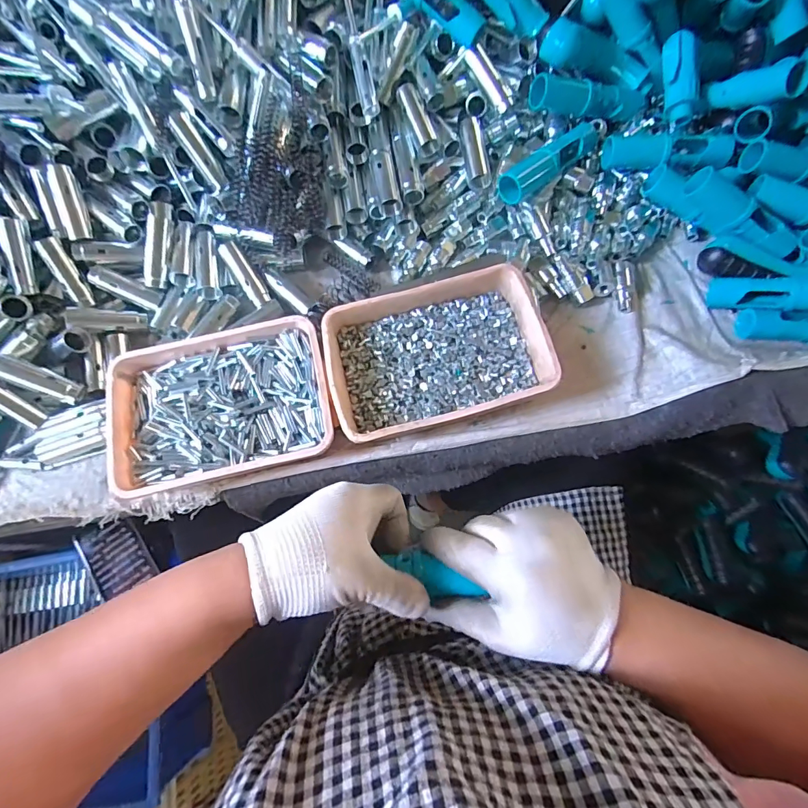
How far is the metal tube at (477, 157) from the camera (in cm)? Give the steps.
Edge pixels: (468, 116), (481, 190)
True size ≈ 7.8 cm
Size in the image = √((481 − 468)² + (190 − 116)²) = 75 px
Focal length ≈ 440 px
Distance from the camera = focal length × true size / size in the image = 440 × 7.8 / 75 = 45.8 cm
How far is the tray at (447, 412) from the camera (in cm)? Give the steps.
Edge pixels: (328, 384), (546, 327)
True size ≈ 21.7 cm
Size in the image = √((546 − 328)² + (384 − 327)²) = 225 px
Distance from the camera = focal length × true size / size in the image = 440 × 21.7 / 225 = 42.4 cm
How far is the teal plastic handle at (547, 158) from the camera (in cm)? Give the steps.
Edge pixels: (499, 197), (597, 130)
True size ≈ 12.1 cm
Size in the image = √((597 − 499)² + (197 − 130)²) = 119 px
Distance from the camera = focal length × true size / size in the image = 440 × 12.1 / 119 = 44.7 cm
